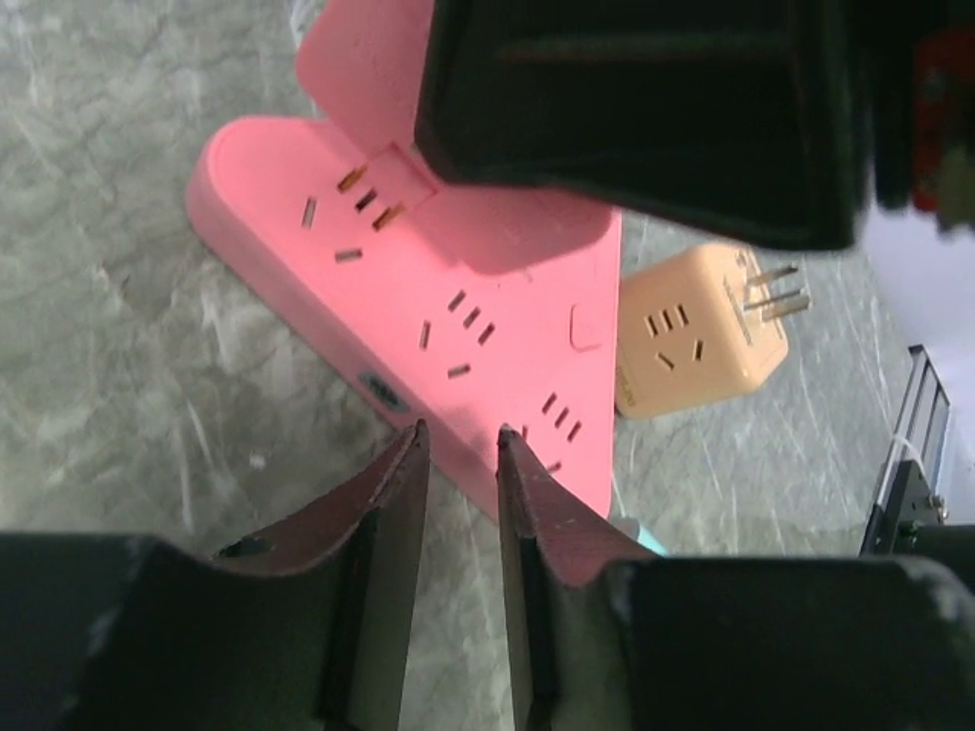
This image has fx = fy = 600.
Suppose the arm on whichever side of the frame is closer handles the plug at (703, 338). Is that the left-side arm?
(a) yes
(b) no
b
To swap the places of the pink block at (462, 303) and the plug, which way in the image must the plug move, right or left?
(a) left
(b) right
a
